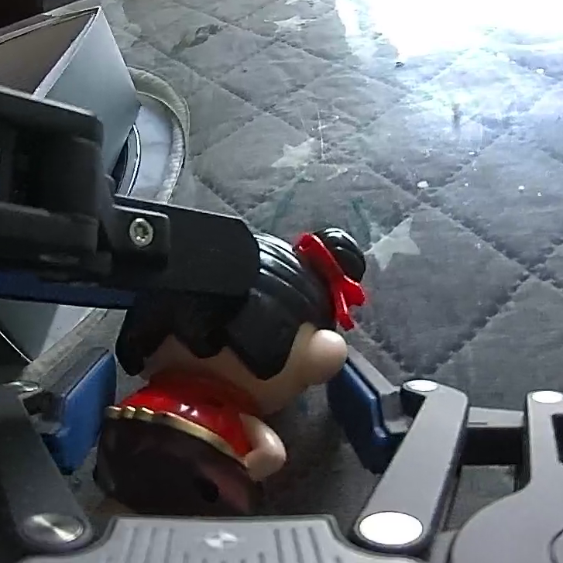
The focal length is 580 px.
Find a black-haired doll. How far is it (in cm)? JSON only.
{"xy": [188, 444], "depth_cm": 11.3}
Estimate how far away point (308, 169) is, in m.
0.249
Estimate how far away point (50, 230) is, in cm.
6.6
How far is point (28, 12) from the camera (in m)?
2.477
